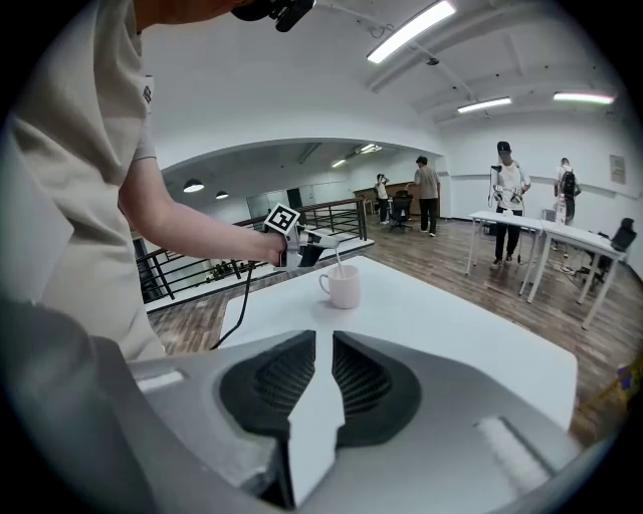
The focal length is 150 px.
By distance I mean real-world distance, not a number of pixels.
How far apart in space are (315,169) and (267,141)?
4193mm

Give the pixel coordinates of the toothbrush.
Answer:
[337, 264]

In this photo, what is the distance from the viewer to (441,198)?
4181 mm

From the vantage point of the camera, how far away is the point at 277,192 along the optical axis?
5.820 meters

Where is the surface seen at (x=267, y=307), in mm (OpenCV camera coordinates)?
(-175, 161, 448)

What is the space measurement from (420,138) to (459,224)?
2.696 metres

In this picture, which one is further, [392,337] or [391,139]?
[391,139]

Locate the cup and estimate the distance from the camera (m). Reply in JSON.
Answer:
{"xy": [344, 287], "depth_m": 0.360}

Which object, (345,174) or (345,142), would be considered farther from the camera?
(345,174)

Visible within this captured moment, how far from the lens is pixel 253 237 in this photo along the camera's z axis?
31.8cm

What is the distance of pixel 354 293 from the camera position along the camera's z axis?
1.202 feet

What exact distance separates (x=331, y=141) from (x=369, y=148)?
3226 millimetres

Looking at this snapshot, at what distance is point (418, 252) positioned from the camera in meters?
2.376

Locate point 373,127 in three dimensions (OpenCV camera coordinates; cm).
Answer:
(102.4, -264.9, 248.8)

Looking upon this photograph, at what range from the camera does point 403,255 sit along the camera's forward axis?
2385mm

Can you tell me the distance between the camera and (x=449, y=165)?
3.544 metres

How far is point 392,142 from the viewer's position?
107.76 inches

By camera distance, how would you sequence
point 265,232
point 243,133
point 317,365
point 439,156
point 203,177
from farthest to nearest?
point 203,177 > point 439,156 > point 243,133 > point 265,232 > point 317,365

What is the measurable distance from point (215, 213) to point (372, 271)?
22.377 ft
